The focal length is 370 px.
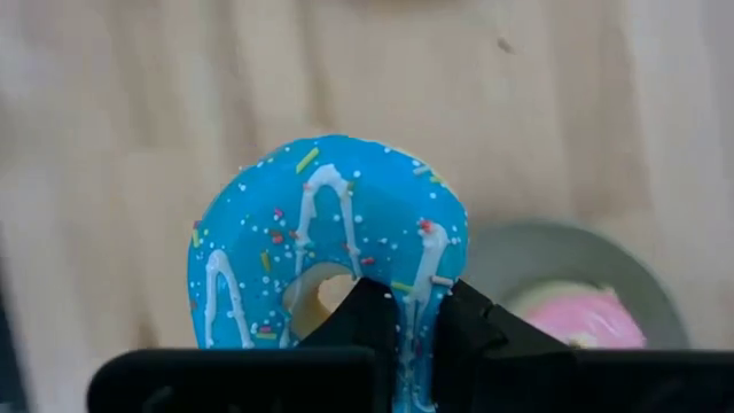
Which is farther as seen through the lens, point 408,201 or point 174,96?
point 174,96

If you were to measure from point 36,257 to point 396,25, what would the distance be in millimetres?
278

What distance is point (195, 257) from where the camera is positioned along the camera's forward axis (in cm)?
9.5

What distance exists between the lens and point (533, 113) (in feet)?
0.76

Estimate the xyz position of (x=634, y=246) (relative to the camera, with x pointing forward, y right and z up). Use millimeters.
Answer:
(229, 166, -23)

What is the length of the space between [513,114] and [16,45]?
1.046ft

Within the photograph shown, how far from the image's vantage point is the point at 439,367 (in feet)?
0.25

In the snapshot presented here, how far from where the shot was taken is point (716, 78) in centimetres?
22.6

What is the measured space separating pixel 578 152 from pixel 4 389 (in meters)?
0.40

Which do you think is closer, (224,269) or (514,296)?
(224,269)

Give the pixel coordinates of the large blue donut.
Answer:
[327,248]

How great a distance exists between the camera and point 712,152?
22.6cm

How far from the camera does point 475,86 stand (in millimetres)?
231

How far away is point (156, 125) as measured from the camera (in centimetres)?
23.6

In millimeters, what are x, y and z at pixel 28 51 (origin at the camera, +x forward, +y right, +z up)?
(235, -219, 101)

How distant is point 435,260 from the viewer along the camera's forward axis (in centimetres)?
8.0

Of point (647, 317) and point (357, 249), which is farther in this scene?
point (647, 317)

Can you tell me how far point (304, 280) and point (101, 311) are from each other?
226 millimetres
